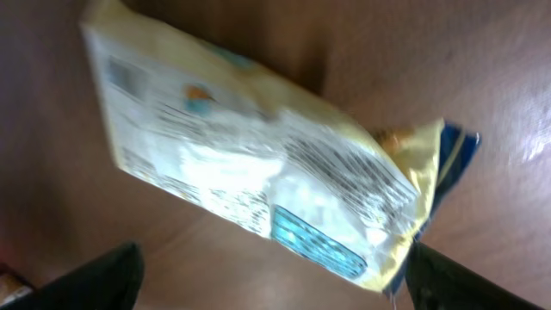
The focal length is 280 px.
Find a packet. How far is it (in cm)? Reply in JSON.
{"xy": [225, 134], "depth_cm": 13.6}
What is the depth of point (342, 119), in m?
0.119
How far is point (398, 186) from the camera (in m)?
0.122
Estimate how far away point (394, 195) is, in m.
0.125
